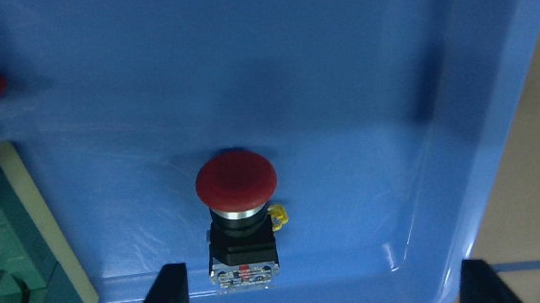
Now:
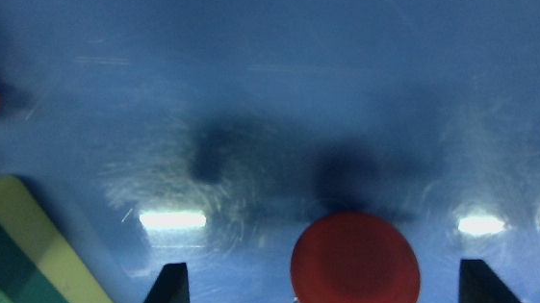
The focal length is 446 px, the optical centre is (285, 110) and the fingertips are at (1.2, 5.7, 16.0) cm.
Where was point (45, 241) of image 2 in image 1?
[27, 189]
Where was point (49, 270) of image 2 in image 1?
[30, 209]
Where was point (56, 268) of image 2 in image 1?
[34, 210]
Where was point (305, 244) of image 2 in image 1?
[205, 170]
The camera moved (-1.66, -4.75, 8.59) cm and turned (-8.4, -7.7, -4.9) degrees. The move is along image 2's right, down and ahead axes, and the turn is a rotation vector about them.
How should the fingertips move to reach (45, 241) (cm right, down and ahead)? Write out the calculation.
In image 1: (27, 189)
Lens distortion: small
Without the rotation = (27, 189) rotated by (8.4, 7.7, 4.9) degrees = (101, 102)
Disparity in y = 102 - 241 = -139 px
Pixels from centre = 102 - 110 = -8 px
Depth = (focal length × move down - pixels from centre × move ahead) / disparity = (446 × (-4.75) - (-8) × 8.59) / (-139) = (-2118.5 - (-68.72)) / (-139) = -2049.78 / (-139) = 14.7 cm
Right of the camera = (x - centre x) × depth / focal length = (45 - 285) × 14.7 / 446 = -7.9 cm
Down from the camera = (y - centre y) × depth / focal length = (241 - 110) × 14.7 / 446 = 4.3 cm
From the fingertips = (right, down, depth) - fingertips = (-7.9, 4.3, 14.7) - (1.2, 5.7, 16.0) = (-9.1, -1.4, -1.3) cm
Would the fingertips close on that exact spot? no
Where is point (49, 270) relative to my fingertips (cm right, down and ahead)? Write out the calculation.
In image 1: (30, 209)
Lens distortion: small
Without the rotation = (30, 209) rotated by (8.4, 7.7, 4.9) degrees = (104, 120)
Disparity in y = 120 - 270 = -150 px
Pixels from centre = 120 - 110 = 10 px
Depth = (focal length × move down - pixels from centre × move ahead) / disparity = (446 × (-4.75) - 10 × 8.59) / (-150) = (-2118.5 - 85.9) / (-150) = -2204.4 / (-150) = 14.7 cm
Right of the camera = (x - centre x) × depth / focal length = (49 - 285) × 14.7 / 446 = -7.8 cm
Down from the camera = (y - centre y) × depth / focal length = (270 - 110) × 14.7 / 446 = 5.3 cm
From the fingertips = (right, down, depth) - fingertips = (-7.8, 5.3, 14.7) - (1.2, 5.7, 16.0) = (-9.0, -0.4, -1.3) cm
Would the fingertips close on that exact spot? no
